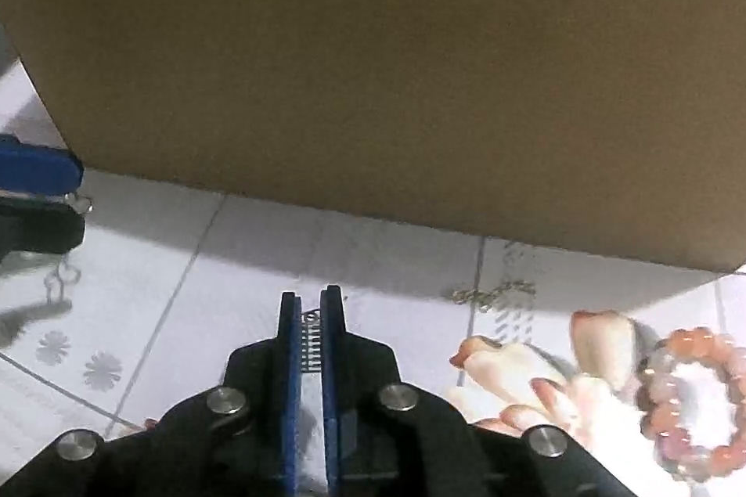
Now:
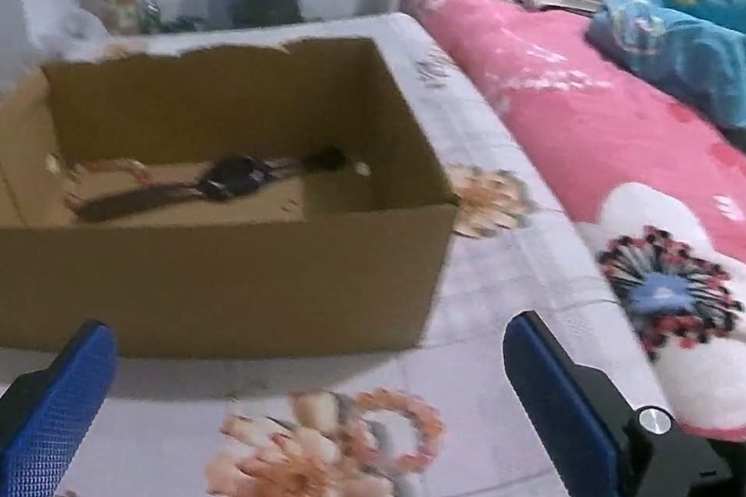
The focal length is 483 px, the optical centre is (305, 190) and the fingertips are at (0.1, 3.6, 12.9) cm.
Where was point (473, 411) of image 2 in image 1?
out of view
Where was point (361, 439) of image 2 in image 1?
[666, 407]
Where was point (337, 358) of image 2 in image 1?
[635, 264]
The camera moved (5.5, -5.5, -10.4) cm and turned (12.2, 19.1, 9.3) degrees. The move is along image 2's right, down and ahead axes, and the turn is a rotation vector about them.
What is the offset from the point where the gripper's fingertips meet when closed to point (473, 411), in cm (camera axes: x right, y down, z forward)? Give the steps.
Same point in image 1: out of view, so can't triangulate
Depth ≈ 23.2 cm
Right of the camera ≈ 9.1 cm
Down from the camera ≈ 12.1 cm
Offset = (right, down, depth) − fingertips = (9.1, 12.1, 23.2) − (0.1, 3.6, 12.9) = (9.0, 8.5, 10.3) cm
If I closed now, would that point be between the fingertips? no
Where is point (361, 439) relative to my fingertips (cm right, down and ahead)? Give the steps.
Same point in image 1: (666, 407)
Lens distortion: too large to triangulate
Depth ≈ 22.8 cm
Right of the camera ≈ 2.9 cm
Down from the camera ≈ 13.1 cm
Offset = (right, down, depth) − fingertips = (2.9, 13.1, 22.8) − (0.1, 3.6, 12.9) = (2.8, 9.5, 9.9) cm
If I closed now, would that point be between the fingertips? no
